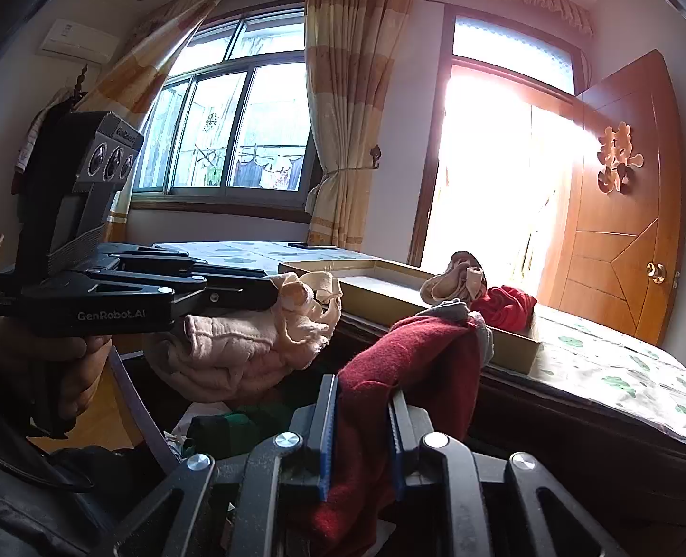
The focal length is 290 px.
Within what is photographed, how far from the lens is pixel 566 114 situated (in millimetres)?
1145

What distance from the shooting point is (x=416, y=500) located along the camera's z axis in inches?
2.28

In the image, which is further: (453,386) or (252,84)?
(252,84)

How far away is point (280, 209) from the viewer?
1.428 metres

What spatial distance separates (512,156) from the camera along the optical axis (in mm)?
2011

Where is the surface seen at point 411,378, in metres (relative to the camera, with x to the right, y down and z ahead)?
(0.027, 0.039, 0.109)

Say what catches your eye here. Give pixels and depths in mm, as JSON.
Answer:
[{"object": "pink underwear", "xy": [240, 352], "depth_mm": 162}, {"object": "dark red underwear", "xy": [416, 357], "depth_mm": 107}]

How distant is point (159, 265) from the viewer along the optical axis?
0.161 meters

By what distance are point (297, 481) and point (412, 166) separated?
1466mm

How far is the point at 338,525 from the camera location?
0.070 m

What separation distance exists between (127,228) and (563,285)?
2.739 meters

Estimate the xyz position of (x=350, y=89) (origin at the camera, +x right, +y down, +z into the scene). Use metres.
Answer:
(0.025, -0.919, 1.211)

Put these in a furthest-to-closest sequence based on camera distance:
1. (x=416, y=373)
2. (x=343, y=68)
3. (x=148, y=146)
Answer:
(x=148, y=146) > (x=343, y=68) > (x=416, y=373)

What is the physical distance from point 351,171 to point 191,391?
1308 mm

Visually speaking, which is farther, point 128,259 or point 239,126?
point 239,126

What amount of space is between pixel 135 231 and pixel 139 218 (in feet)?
0.338

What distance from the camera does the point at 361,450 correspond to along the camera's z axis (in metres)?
0.089

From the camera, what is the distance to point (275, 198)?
1.460m
